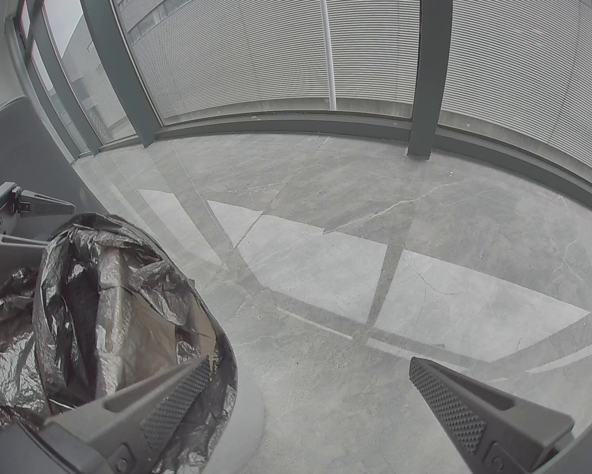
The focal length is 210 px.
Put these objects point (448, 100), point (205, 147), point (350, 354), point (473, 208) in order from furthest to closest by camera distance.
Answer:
point (205, 147) → point (448, 100) → point (473, 208) → point (350, 354)

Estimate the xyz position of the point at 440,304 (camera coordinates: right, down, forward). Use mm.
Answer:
(218, 99, 268)

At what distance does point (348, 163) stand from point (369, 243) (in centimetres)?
28.7

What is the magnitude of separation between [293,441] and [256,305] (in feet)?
0.67

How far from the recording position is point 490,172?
1.477 feet

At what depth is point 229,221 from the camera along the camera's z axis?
1.564 ft

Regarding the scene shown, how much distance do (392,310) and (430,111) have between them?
0.50m

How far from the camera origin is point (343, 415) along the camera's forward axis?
201mm

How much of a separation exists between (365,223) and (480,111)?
1.793ft

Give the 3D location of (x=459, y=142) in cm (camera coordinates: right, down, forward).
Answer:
(47.8, -29.0, 49.8)

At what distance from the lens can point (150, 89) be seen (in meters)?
0.98

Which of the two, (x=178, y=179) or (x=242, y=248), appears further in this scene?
(x=178, y=179)

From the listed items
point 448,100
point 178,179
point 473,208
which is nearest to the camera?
point 473,208

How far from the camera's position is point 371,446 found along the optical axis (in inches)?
6.62

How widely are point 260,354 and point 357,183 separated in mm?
418

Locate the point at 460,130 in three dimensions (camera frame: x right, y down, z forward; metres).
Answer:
(0.509, -0.349, 0.519)

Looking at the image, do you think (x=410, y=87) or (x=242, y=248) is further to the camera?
(x=410, y=87)

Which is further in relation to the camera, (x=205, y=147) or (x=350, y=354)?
(x=205, y=147)

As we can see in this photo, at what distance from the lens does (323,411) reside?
20.9 cm

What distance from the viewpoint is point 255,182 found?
1.863 feet

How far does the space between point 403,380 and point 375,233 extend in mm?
252

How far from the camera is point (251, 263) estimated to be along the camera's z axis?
386 mm

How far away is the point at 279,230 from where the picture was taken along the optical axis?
427mm
